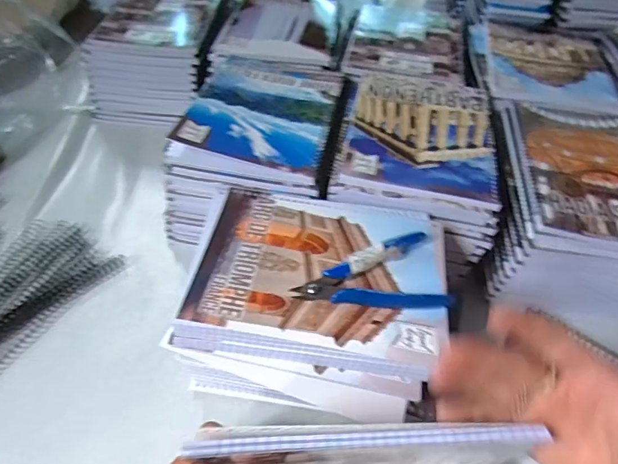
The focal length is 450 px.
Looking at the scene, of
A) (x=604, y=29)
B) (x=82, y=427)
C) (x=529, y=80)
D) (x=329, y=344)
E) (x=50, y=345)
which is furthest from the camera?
(x=604, y=29)

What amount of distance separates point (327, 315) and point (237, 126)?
0.225 meters

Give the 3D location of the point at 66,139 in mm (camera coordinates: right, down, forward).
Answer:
(-337, -128, 608)

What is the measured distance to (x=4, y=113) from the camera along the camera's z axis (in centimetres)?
61.4

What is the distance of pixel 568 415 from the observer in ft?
0.830

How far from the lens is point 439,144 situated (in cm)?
46.8

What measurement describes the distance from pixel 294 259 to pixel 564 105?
0.371 m

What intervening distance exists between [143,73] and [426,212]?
16.47 inches

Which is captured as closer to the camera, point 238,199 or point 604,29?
point 238,199

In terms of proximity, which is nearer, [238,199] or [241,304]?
[241,304]

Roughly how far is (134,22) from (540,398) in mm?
630

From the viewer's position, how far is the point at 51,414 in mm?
375

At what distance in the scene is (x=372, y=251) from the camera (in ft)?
1.196

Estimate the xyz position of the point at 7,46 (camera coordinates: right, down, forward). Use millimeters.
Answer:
(-402, -247, 579)

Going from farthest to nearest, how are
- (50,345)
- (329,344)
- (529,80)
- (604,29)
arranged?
(604,29) → (529,80) → (50,345) → (329,344)

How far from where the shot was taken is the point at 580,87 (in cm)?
54.9

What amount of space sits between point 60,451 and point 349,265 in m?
0.280

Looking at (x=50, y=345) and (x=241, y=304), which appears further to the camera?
(x=50, y=345)

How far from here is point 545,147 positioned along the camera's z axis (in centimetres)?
47.1

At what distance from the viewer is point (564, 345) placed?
23.9cm

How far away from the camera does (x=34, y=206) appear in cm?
51.5

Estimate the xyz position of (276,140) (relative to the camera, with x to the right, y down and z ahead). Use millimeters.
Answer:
(-33, -92, 450)

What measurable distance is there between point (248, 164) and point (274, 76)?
0.535 feet
